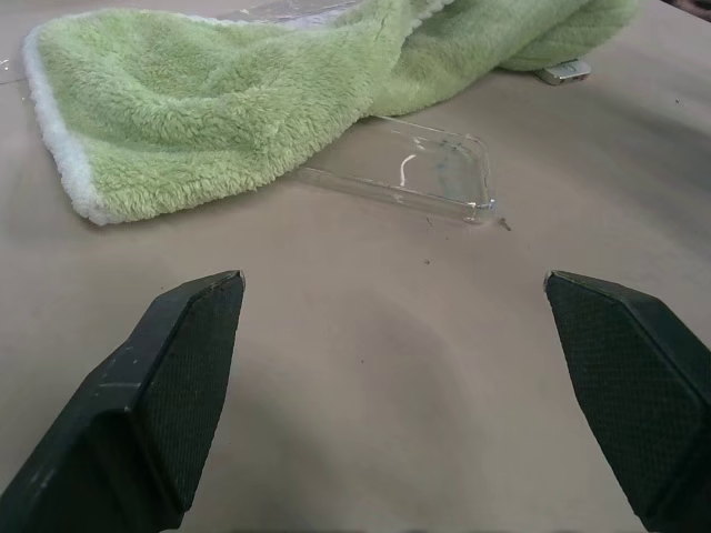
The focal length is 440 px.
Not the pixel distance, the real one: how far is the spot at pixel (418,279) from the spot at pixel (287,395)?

6.4 centimeters

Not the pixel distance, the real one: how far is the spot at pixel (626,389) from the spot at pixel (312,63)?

15.4 centimeters

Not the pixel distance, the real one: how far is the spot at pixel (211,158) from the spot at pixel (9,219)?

6.5 centimeters

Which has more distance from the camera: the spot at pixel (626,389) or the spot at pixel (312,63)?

the spot at pixel (312,63)

